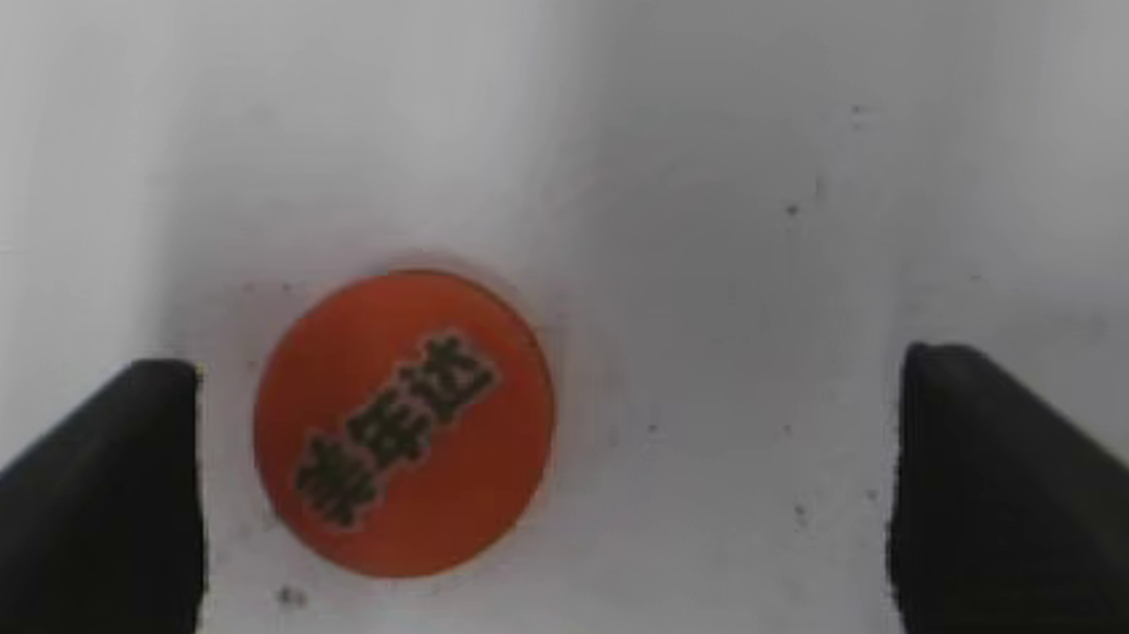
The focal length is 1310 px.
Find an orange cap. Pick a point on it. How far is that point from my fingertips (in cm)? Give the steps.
Where the fingertips would meet: at (552, 460), depth ≈ 12.1 cm
Orange cap: at (407, 391), depth ≈ 13.8 cm
Ahead = object depth − fingertip depth = 13.8 − 12.1 = 1.7 cm
Right of the fingertips ≈ -1.5 cm
Down from the fingertips ≈ -0.4 cm
Distance = √(ahead² + right² + down²) = √(1.7² + (-1.5)² + (-0.4)²) = 2.3 cm
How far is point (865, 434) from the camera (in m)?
0.143
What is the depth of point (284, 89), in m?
0.145
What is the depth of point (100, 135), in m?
0.146
